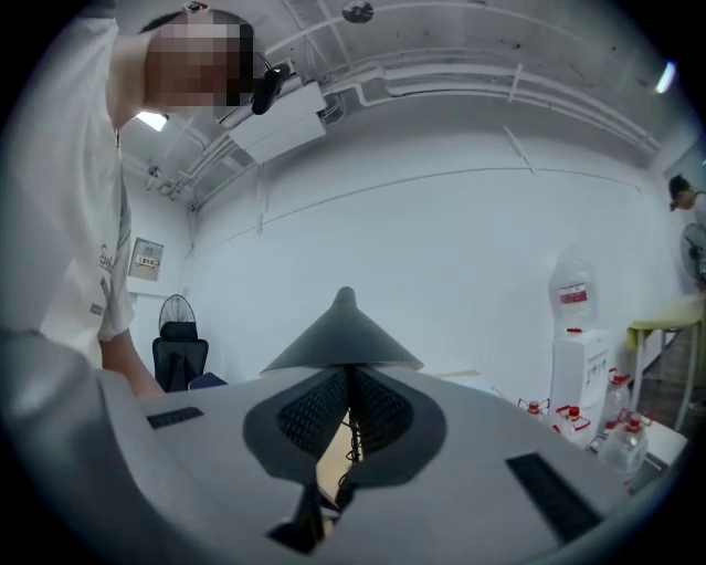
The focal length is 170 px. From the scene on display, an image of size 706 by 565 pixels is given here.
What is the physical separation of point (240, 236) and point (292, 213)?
746mm

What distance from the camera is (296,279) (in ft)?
4.226

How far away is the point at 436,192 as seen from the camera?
1.043 m

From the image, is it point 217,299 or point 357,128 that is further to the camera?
point 217,299

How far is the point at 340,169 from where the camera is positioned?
52.87 inches

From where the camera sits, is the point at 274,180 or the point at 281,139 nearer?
the point at 281,139

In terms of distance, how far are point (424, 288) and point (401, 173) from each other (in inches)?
36.20

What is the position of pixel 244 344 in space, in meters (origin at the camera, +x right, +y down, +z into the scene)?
(-1.027, 0.591, 1.377)

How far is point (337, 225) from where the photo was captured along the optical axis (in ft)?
4.105

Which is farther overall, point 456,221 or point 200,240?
point 200,240

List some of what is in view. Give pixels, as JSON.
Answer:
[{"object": "water bottle", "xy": [575, 290]}, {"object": "wall notice", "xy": [146, 258]}]

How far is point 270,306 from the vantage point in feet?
4.376

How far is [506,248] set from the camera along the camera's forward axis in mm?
844

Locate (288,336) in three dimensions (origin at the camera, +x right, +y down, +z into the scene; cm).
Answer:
(-50.1, 42.5, 123.0)

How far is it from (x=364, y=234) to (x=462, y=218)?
2.274ft

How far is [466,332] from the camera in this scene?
2.837 ft

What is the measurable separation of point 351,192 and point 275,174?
3.653 ft

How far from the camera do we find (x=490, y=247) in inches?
34.78
